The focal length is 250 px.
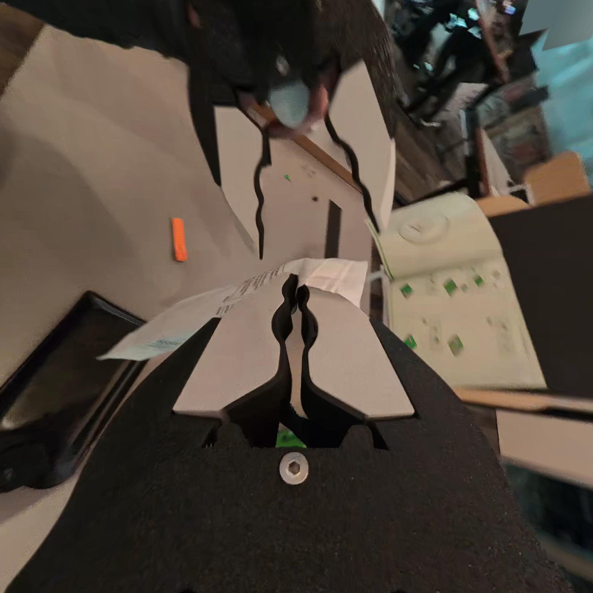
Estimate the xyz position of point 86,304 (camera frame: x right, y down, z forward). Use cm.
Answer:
(-27.1, 1.1, 32.1)

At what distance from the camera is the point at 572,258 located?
0.353 metres

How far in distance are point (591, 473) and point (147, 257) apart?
3.979m

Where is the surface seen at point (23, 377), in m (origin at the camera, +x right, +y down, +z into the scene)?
(-0.305, 0.090, 0.277)

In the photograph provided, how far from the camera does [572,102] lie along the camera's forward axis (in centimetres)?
329.0

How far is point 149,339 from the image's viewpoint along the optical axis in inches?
7.82

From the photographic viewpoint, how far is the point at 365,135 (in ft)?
0.466

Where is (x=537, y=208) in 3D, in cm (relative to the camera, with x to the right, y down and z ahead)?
(38.2, -13.9, 39.4)

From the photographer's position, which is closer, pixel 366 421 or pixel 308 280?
pixel 366 421

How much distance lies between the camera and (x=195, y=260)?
43.1cm

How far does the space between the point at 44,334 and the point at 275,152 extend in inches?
21.55

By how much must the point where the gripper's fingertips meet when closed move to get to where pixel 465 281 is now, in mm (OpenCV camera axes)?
(276, -15, 263)

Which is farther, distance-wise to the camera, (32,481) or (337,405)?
(32,481)

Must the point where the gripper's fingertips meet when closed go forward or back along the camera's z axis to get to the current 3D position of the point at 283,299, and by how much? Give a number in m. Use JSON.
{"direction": "back", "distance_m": 0.038}

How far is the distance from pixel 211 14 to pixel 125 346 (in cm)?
23.7

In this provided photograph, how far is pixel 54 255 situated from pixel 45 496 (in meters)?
0.284

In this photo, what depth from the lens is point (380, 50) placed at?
0.411ft

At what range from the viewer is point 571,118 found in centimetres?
326.1

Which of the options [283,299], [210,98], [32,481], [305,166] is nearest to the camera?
[283,299]

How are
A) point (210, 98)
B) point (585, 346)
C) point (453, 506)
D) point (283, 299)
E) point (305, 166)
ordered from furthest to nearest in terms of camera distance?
point (305, 166) > point (585, 346) > point (210, 98) > point (283, 299) > point (453, 506)

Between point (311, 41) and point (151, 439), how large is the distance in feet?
0.577

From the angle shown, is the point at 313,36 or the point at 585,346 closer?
the point at 313,36

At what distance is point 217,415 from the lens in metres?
0.063

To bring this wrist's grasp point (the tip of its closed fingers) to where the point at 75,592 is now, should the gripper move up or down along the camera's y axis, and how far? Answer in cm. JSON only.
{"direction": "down", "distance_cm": 5.2}

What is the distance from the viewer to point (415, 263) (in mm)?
451

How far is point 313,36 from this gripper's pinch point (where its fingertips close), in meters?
0.119

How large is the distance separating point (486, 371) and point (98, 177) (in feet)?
2.102
